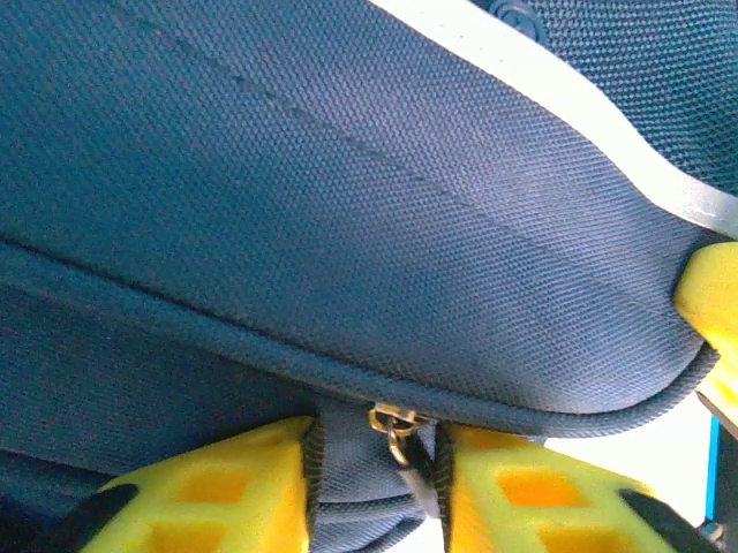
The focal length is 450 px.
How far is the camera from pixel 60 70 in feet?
0.181

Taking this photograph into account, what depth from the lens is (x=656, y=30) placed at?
7.2cm

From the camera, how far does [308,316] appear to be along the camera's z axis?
0.072 metres

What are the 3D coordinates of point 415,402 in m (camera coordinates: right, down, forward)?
(0.008, 0.021, 0.076)

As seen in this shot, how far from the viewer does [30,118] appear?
5.6 cm

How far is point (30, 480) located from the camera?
7.8cm

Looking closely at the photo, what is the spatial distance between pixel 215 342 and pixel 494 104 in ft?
0.189

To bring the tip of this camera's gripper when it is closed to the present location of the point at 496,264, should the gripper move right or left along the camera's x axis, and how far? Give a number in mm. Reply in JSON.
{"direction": "right", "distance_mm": 21}

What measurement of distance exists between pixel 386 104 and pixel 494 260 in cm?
3.2

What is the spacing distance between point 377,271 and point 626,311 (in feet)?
0.164

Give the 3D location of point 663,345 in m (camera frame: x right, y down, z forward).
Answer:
(0.058, 0.014, 0.088)

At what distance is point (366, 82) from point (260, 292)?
0.115ft

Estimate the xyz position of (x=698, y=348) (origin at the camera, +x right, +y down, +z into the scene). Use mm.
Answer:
(67, 15, 90)

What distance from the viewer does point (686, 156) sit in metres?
0.080

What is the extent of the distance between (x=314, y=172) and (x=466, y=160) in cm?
2.5

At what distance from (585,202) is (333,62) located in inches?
1.91

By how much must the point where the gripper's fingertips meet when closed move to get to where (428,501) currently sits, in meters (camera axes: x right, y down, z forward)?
(0.011, 0.012, -0.001)

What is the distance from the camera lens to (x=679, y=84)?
2.98 inches

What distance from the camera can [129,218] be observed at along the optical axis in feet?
0.207

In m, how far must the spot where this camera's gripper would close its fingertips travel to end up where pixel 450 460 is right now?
0.022

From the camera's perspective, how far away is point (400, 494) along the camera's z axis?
3.94 inches
